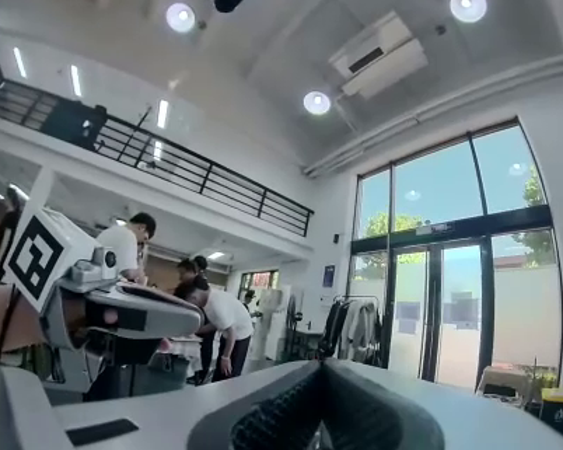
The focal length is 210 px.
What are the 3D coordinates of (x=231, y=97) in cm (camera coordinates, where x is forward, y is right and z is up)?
(542.3, -140.2, 340.0)

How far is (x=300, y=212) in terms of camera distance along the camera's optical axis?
6002 mm

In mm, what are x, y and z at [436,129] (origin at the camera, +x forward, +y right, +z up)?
(3635, 3153, 2166)

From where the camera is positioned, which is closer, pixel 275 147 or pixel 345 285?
pixel 345 285

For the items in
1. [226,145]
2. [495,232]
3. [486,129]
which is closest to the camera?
[495,232]

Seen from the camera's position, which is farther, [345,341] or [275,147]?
[275,147]

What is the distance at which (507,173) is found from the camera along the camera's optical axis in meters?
2.427

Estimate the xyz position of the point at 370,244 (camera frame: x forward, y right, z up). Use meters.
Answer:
(4.443, 1.985, -0.414)

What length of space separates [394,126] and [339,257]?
10.781ft

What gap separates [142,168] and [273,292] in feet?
13.932

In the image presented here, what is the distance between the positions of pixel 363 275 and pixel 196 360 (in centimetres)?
367.1

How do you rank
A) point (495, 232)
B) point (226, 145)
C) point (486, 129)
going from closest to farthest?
point (495, 232), point (486, 129), point (226, 145)

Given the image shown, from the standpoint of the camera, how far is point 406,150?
4.385 metres

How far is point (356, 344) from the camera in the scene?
3.109m

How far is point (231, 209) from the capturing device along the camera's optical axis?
4.671m

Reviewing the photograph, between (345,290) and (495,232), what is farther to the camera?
(345,290)

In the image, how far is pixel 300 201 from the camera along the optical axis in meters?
6.150

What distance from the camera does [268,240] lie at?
16.655 feet

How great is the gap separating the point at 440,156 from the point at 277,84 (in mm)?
4389

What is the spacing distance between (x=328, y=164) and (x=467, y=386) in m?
5.945

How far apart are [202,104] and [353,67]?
3.716 meters

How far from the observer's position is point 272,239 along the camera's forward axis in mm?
5136

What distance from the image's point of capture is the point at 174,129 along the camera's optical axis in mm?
5924
